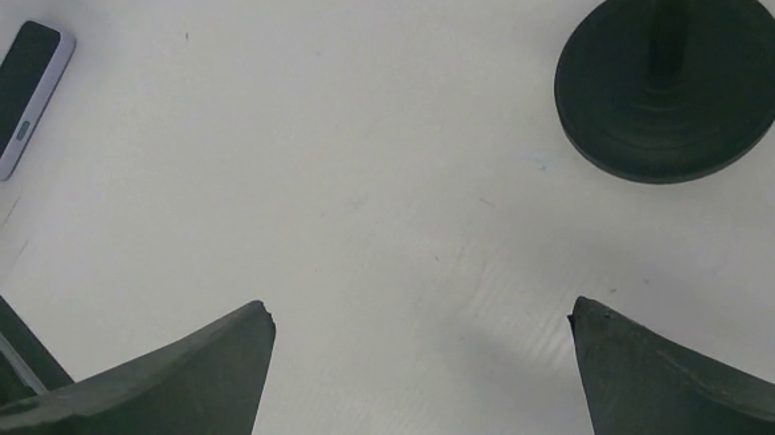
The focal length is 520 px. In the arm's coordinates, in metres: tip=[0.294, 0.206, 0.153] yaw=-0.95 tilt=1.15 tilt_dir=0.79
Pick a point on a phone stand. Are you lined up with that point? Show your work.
Phone stand: at (673, 75)
Going straight down, the gripper lands at: (520, 342)
Offset right in the picture ≈ 0.087 m
Offset up in the picture ≈ 0.128 m
Picture right, in the arm's axes = (cos(yaw), sin(yaw)) = (cos(-0.95), sin(-0.95)) = (0.582, -0.813)
Picture up, in the arm's axes = (-sin(yaw), cos(yaw)) = (0.813, 0.582)
Move = offset right · picture right + offset up · picture up = 0.087 · (0.582, -0.813) + 0.128 · (0.813, 0.582) = (0.155, 0.004) m
Target = tip + move = (0.294, 0.206) + (0.155, 0.004) = (0.449, 0.210) m
Distance to move = √(0.155² + 0.004²) = 0.155 m
Lined up (within 0.02 m)? 0.155 ≥ 0.02, so no
